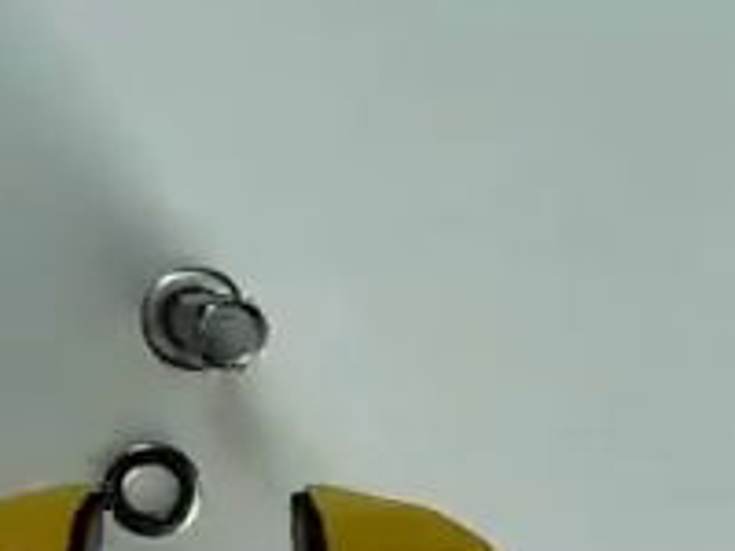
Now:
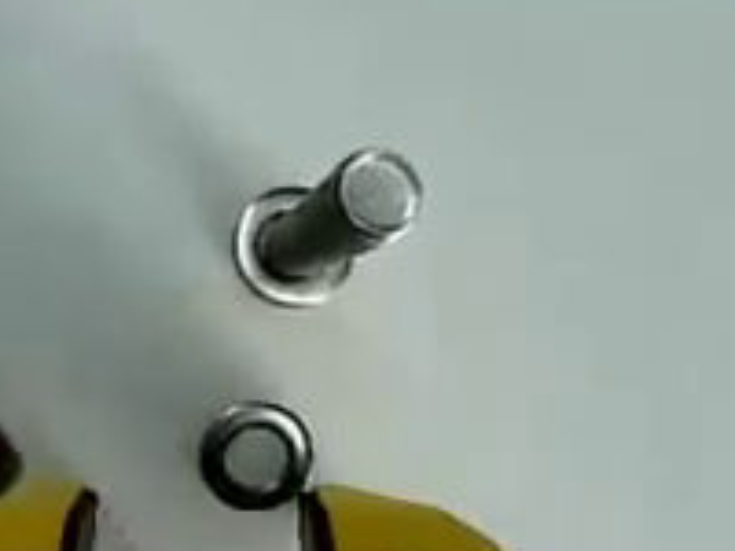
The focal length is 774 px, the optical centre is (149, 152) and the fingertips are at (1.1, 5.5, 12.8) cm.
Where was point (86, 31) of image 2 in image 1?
[59, 76]
